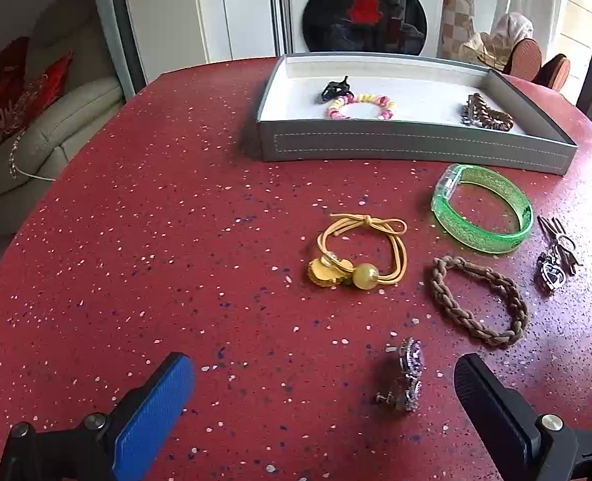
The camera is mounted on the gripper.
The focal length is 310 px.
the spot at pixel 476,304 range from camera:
6 inches.
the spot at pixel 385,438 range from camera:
4 inches.
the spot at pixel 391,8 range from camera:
36 inches.
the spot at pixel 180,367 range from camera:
4 inches.
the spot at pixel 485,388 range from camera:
3 inches.
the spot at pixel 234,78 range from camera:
16 inches.
